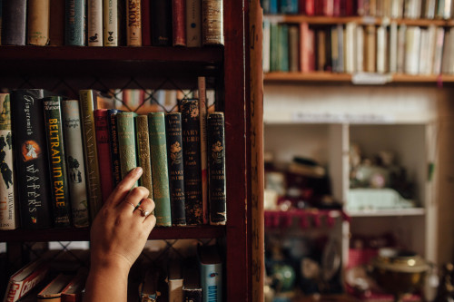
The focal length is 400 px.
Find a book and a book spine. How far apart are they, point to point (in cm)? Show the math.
Book: at (30, 158), depth ~ 63.0 cm
Book spine: at (203, 147), depth ~ 64.9 cm
Gap in the image plane ~ 27.4 cm
Depth gap = 64.9 - 63.0 = 1.9 cm
Straight-line distance = sqrt(gap in the image plane**2 + depth gap**2) = sqrt(27.4**2 + 1.9**2) = 27.5 cm
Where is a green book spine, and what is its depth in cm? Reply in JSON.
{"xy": [91, 151], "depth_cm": 64.1}
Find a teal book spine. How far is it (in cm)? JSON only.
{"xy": [57, 161], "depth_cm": 63.4}
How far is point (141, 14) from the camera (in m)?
0.648
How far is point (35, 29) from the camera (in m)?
0.636
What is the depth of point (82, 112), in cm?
63.6
